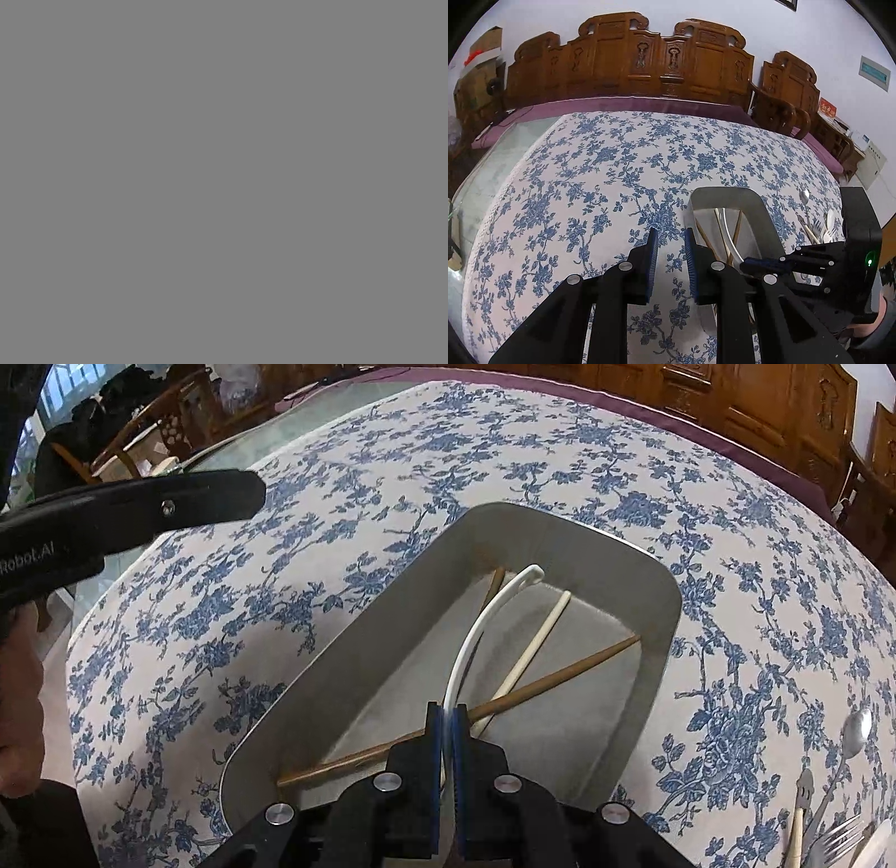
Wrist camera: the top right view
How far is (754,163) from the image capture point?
0.417 m

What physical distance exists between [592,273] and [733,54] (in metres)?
1.413

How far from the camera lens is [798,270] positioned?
0.140 metres

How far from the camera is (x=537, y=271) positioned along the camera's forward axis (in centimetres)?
17.1

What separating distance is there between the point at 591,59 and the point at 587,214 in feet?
4.010

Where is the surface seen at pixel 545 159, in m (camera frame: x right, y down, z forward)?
(-0.308, -0.076, 0.334)

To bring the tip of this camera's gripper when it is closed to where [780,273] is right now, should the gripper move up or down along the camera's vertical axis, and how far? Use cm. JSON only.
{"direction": "down", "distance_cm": 5.3}

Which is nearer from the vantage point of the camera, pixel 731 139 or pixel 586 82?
pixel 731 139

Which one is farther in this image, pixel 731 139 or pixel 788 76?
pixel 788 76

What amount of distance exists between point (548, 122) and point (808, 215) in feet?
2.762

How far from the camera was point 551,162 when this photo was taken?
329 millimetres

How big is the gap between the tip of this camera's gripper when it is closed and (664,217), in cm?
14.1

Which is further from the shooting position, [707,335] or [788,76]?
[788,76]

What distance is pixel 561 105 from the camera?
87.8 cm

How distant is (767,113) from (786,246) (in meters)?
0.887

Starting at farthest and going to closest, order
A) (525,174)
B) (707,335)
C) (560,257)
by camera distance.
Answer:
(525,174) → (560,257) → (707,335)

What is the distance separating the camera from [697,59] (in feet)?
3.051

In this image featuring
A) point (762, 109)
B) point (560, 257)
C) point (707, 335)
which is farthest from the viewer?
point (762, 109)

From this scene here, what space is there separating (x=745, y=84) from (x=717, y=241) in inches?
49.76

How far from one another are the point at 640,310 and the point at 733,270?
15.9 cm

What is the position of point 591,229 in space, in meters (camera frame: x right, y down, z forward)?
(-0.123, 0.059, 0.237)

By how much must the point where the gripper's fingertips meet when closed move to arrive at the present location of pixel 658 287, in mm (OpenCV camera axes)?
(-16, 88, 64)

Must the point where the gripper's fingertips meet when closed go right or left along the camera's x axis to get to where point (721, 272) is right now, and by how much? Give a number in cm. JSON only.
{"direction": "right", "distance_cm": 2.4}

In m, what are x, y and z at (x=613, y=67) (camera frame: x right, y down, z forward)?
(-0.401, -0.847, 0.922)

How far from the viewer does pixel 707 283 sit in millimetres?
70

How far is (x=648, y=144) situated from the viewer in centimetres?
41.2

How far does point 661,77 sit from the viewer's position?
0.989m
